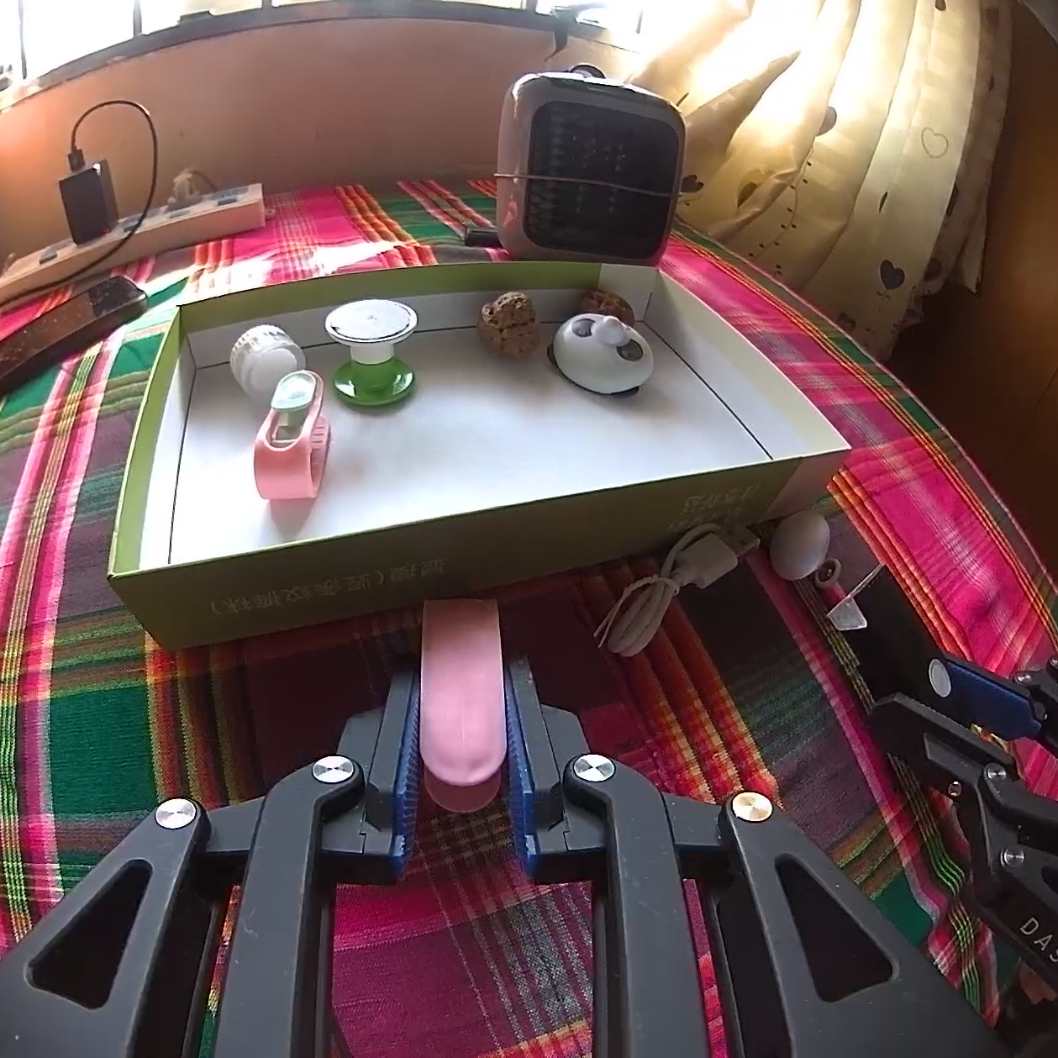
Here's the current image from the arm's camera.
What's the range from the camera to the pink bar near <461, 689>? 10.4 cm
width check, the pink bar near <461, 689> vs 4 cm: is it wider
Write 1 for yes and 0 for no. 0
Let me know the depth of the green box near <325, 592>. 12.3 cm
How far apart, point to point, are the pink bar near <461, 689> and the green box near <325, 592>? 4.2 cm
